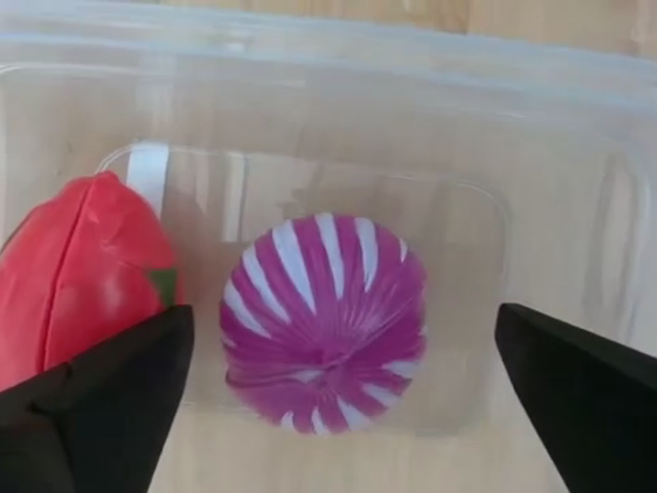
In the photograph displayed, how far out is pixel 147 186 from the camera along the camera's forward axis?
0.450 ft

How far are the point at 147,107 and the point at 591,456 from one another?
0.142m

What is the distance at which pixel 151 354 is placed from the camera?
0.082 metres

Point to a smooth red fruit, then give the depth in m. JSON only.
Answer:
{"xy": [73, 296], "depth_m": 0.095}

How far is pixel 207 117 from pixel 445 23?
0.251 ft

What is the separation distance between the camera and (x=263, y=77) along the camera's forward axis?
0.441 ft

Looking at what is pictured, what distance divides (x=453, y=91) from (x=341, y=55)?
0.035 metres

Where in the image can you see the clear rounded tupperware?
(634, 178)

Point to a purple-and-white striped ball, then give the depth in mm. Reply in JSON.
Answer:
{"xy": [323, 322], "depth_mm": 103}

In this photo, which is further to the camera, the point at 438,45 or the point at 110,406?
the point at 438,45

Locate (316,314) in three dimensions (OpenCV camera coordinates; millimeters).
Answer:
(-3, 16, 103)

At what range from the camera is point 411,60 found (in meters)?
0.133

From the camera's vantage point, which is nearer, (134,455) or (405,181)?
(134,455)

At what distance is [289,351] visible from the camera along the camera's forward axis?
10.4cm

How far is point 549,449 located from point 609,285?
7.0 centimetres

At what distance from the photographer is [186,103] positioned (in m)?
0.135

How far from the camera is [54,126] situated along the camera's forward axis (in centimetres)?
13.6

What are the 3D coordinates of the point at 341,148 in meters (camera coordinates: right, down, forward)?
(0.004, -0.030, 0.136)

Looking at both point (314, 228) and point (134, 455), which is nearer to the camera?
point (134, 455)

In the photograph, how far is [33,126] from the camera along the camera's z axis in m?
0.136
